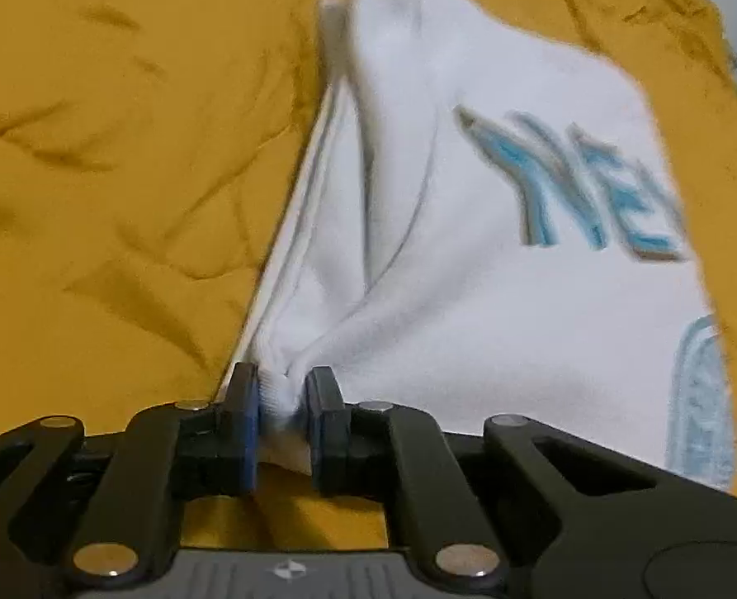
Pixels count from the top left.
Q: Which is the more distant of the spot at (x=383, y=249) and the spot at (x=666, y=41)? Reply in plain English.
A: Between the spot at (x=383, y=249) and the spot at (x=666, y=41), the one lying at greater depth is the spot at (x=666, y=41).
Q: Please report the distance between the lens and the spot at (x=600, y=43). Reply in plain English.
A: The photo places the spot at (x=600, y=43) at a depth of 578 mm.
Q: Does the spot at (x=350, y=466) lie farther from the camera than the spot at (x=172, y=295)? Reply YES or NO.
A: NO
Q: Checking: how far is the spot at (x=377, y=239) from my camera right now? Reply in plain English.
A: The distance between the lens and the spot at (x=377, y=239) is 184 mm.
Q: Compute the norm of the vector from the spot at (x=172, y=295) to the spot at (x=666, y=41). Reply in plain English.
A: The spot at (x=666, y=41) lies at a distance from the spot at (x=172, y=295) of about 979 mm.
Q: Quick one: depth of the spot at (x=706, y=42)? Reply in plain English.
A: The camera is separated from the spot at (x=706, y=42) by 1207 mm.
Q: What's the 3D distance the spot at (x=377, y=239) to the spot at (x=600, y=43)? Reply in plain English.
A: As the crow flies, the spot at (x=377, y=239) to the spot at (x=600, y=43) is 527 mm.
